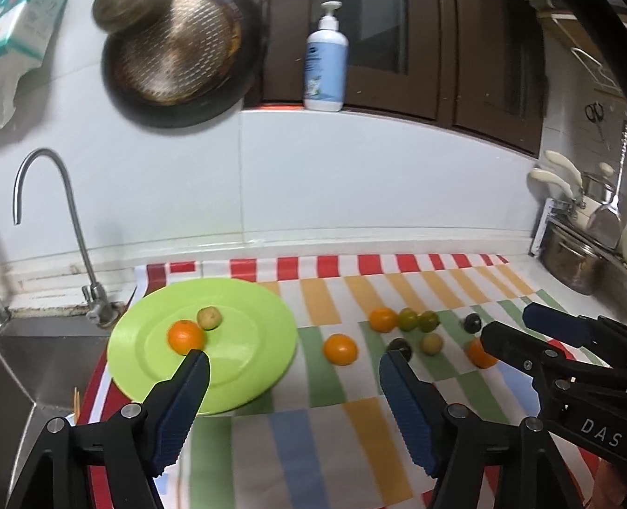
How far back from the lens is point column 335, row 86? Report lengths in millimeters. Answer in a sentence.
The camera sees point column 335, row 86 at a depth of 375 millimeters.
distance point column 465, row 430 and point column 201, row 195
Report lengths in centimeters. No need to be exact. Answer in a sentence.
Going straight from point column 465, row 430 to point column 201, row 195 covers 42 centimeters.
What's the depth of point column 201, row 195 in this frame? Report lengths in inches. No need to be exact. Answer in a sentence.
In camera coordinates, point column 201, row 195 has a depth of 15 inches.
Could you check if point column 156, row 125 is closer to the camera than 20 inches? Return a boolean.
true
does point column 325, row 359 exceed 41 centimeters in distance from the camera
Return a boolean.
false
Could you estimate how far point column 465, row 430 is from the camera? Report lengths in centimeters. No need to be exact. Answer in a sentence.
Point column 465, row 430 has a depth from the camera of 6 centimeters.
